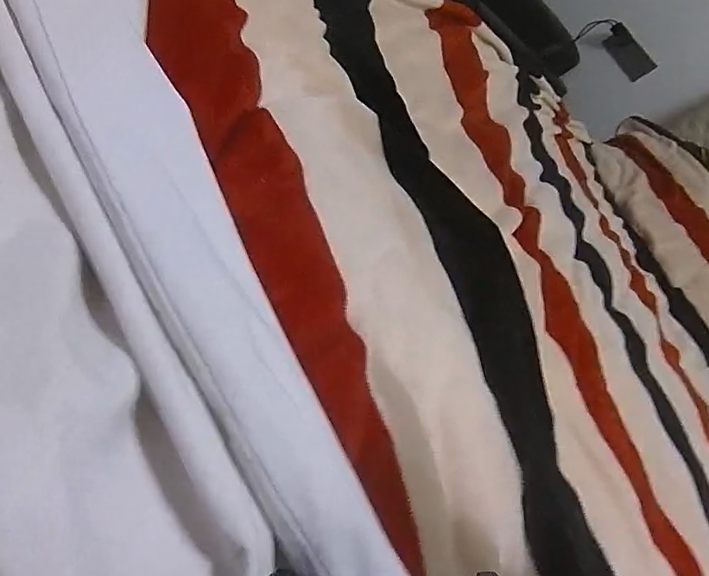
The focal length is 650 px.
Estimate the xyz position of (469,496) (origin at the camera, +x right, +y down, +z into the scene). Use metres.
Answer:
(0.048, 0.086, 0.252)

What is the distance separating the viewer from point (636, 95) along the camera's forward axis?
5.203 feet

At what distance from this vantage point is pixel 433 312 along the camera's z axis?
31.8 cm

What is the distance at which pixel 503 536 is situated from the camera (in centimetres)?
25.8

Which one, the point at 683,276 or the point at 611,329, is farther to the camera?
the point at 683,276

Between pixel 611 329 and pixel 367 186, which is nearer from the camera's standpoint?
pixel 367 186

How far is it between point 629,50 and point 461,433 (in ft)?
5.57

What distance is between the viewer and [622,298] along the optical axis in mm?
734

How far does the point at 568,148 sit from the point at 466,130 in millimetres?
487

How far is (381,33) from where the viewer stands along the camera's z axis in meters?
0.59

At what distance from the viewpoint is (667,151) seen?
1253mm

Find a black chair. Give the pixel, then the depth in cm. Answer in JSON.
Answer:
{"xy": [522, 9], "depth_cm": 172.2}

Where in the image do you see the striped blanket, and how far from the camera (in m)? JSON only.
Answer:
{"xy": [453, 262], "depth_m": 0.377}

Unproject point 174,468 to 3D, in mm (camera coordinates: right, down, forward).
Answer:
(-41, 39, 135)

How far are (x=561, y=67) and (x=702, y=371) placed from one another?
1.11 m

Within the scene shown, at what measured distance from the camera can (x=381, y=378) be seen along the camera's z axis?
0.25 metres

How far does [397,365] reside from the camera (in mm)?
263

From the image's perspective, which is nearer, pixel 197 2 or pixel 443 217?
pixel 197 2

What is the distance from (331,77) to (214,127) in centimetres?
18.5
